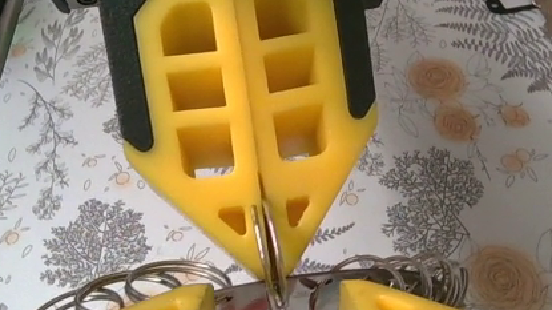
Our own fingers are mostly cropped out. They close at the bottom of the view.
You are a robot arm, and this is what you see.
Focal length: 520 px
Distance from the jaw tips to the key at pixel <550, 3> along the approach axis (inches)?
13.3 in
Could you work out how far sideways the hand needs to shift to line up with the key at pixel <550, 3> (inches)?
Right: 8.8 in
